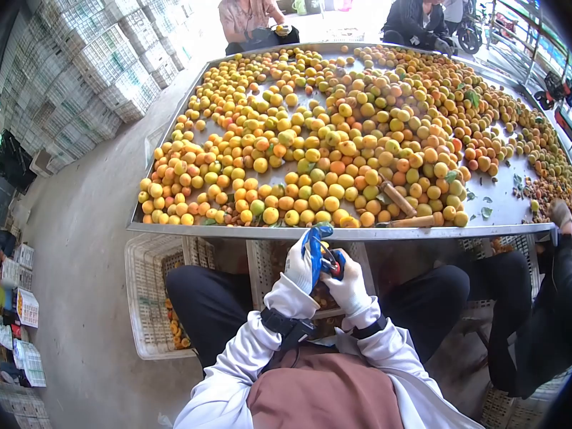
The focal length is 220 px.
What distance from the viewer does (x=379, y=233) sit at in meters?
0.449

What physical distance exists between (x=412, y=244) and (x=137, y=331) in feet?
3.887

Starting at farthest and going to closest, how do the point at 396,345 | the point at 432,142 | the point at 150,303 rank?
the point at 150,303 → the point at 432,142 → the point at 396,345

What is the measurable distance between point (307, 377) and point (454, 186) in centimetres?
53.7

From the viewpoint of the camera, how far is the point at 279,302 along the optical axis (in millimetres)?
357

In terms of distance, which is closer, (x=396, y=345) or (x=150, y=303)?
(x=396, y=345)

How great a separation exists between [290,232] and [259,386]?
13.31 inches

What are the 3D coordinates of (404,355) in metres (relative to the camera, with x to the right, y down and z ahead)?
(0.227, 0.267, 0.306)

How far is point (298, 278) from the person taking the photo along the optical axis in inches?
14.10

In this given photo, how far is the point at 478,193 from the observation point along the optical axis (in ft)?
1.565

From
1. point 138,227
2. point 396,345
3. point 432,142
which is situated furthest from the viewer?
point 138,227

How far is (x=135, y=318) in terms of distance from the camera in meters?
0.650

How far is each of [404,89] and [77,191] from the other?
9.094ft

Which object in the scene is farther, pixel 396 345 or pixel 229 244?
pixel 229 244

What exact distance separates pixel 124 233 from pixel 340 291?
1.378 m

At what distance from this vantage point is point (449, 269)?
0.366 m

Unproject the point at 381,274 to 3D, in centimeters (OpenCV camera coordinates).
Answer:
(38.2, 24.0, 79.4)

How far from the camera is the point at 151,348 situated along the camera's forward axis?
643 mm

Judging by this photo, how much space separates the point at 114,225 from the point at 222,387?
4.673ft

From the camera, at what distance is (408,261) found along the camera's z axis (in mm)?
814

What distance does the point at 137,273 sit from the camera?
78.5 cm

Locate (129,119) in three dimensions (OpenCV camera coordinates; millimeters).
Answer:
(-1593, -979, 1672)
